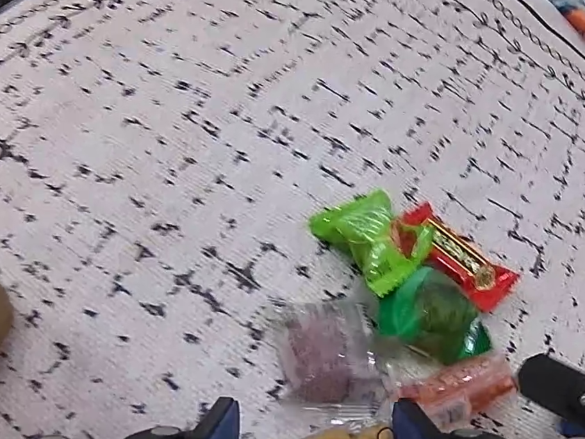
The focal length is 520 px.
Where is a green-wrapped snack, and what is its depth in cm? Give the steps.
Pixel: (358, 226)
Endpoints: (344, 205), (414, 272)
Span in pixels = √((414 − 344)² + (272 − 205)²) = 97 px
True span ≈ 4.8 cm
Depth = focal length × true span ÷ span in pixels = 520 × 4.8 ÷ 97 = 25.7 cm
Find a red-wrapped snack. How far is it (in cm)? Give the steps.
Pixel: (486, 282)
Endpoints: (412, 209), (504, 297)
Span in pixels = √((504 − 412)² + (297 − 209)²) = 127 px
True span ≈ 6.7 cm
Depth = focal length × true span ÷ span in pixels = 520 × 6.7 ÷ 127 = 27.4 cm
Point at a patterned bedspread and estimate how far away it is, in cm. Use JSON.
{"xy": [139, 137], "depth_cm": 26.0}
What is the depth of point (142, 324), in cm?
21.4
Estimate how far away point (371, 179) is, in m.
0.28
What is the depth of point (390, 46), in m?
0.35
